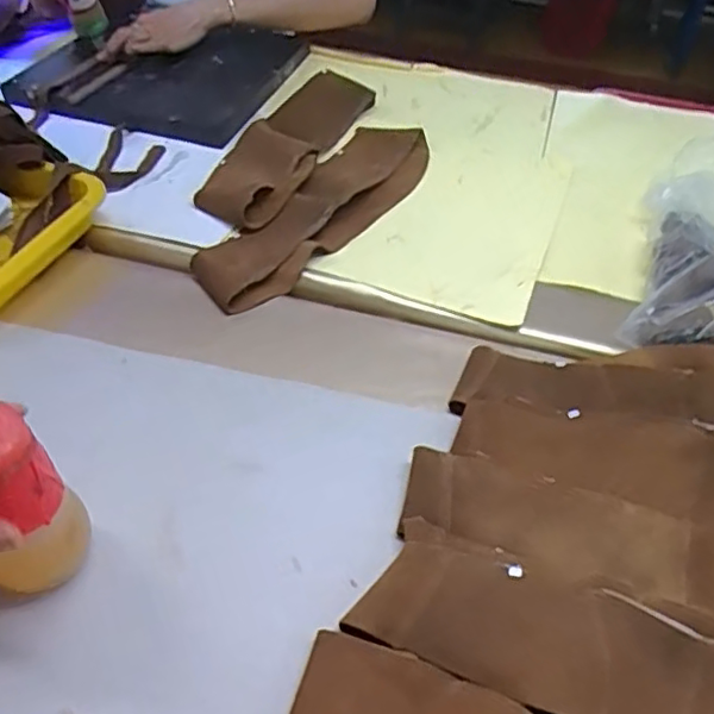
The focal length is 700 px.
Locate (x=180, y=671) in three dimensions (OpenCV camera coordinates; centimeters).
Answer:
(-10.5, 18.8, 42.0)

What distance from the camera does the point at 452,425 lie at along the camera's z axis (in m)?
0.557

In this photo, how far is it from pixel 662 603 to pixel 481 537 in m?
0.113

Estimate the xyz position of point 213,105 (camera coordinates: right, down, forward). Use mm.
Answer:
(-169, -297, 830)

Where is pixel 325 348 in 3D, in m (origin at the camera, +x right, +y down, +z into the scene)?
(-0.027, -0.008, 0.613)

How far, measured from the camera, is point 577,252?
0.708m

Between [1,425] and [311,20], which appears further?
[311,20]

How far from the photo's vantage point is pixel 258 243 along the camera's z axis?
693 mm

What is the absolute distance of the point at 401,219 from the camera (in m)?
0.745

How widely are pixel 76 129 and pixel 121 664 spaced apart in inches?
25.17

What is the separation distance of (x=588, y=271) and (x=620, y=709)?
16.64 inches

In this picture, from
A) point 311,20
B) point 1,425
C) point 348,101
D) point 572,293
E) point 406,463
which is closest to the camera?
point 1,425

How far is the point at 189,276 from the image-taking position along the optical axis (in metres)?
0.665

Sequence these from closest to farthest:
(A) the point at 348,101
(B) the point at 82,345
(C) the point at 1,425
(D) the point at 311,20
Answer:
(C) the point at 1,425, (B) the point at 82,345, (A) the point at 348,101, (D) the point at 311,20

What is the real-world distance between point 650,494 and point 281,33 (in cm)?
83.2

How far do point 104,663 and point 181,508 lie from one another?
0.361ft

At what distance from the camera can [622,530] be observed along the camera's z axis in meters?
0.467

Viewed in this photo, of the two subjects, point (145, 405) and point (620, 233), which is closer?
point (145, 405)

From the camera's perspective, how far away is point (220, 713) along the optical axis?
402mm

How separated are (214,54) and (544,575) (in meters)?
0.794

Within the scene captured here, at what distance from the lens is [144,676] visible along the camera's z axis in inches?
16.43

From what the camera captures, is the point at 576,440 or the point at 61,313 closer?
the point at 576,440

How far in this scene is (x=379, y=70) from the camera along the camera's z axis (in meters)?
0.996
